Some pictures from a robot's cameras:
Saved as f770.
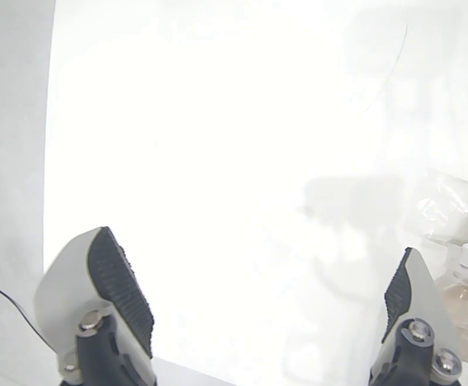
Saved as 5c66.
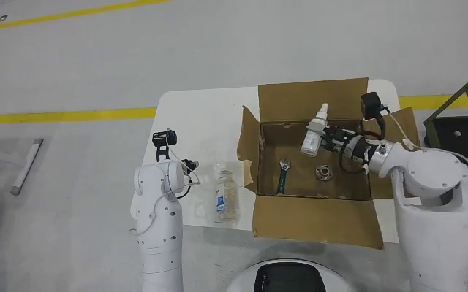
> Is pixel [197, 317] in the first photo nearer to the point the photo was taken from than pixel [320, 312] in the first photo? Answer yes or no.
No.
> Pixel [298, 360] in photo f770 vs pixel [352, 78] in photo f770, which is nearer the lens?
Pixel [352, 78] in photo f770.
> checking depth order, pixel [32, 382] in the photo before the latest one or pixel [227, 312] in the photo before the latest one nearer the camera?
Pixel [227, 312] in the photo before the latest one.
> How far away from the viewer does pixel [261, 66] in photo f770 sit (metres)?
0.221 meters.
